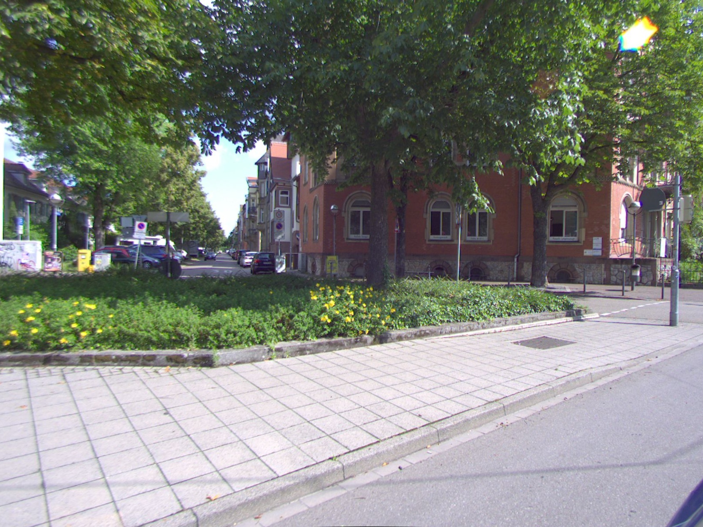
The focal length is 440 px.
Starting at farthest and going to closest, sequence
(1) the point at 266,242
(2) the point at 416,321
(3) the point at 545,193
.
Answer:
(1) the point at 266,242 > (3) the point at 545,193 > (2) the point at 416,321

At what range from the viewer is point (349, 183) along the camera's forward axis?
855 inches

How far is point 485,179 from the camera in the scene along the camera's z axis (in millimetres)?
23556

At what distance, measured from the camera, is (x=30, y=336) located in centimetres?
505

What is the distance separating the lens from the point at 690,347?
7599mm

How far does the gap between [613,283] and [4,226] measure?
1652 inches

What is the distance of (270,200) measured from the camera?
5546 centimetres

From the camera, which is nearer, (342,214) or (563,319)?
(563,319)

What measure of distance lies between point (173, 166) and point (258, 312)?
113 ft

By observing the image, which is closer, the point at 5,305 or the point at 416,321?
the point at 5,305

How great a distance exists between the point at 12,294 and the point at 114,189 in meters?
34.9

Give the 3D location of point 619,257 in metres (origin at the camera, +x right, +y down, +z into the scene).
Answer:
(13.40, -0.30, 21.21)

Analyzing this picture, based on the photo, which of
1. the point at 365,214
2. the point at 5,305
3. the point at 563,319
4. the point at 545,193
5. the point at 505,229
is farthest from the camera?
the point at 365,214

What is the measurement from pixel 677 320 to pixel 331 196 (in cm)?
1771

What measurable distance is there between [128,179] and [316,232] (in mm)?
21001

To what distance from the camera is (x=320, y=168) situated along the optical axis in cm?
1956

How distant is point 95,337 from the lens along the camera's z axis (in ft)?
17.8

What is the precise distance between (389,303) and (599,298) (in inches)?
422

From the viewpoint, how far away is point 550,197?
19894 millimetres

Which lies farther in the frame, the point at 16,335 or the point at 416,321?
the point at 416,321

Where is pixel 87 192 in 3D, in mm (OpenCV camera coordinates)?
(-23562, -6140, 40027)

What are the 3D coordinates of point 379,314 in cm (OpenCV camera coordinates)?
(43, 75, 660)

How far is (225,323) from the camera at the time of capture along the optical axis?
5.48 meters
